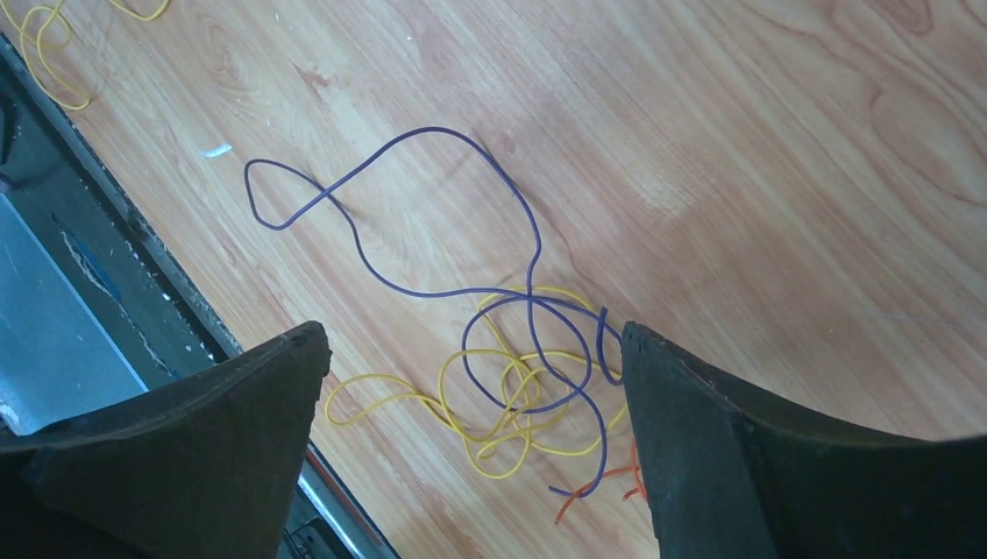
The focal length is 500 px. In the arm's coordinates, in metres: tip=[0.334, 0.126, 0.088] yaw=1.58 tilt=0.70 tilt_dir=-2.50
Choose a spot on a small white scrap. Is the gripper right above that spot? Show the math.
Small white scrap: pixel (224, 148)
Where the gripper would land: (557, 265)
Error right in the image ≈ -0.217 m
Error up in the image ≈ 0.043 m
Image right, in the arm's axes = (cos(yaw), sin(yaw)) = (cos(1.58), sin(1.58)) = (-0.009, 1.000)
Image up, in the arm's axes = (-sin(yaw), cos(yaw)) = (-1.000, -0.009)
Move = error right × image right + error up × image up = -0.217 × (-0.009, 1.000) + 0.043 × (-1.000, -0.009) = (-0.041, -0.217) m
Goal = tip + move = (0.334, 0.126) + (-0.041, -0.217) = (0.293, -0.091) m
Length of the move = √((-0.041)² + (-0.217)²) = 0.221 m
Lined up (within 0.02 m)? 0.221 ≥ 0.02, so no
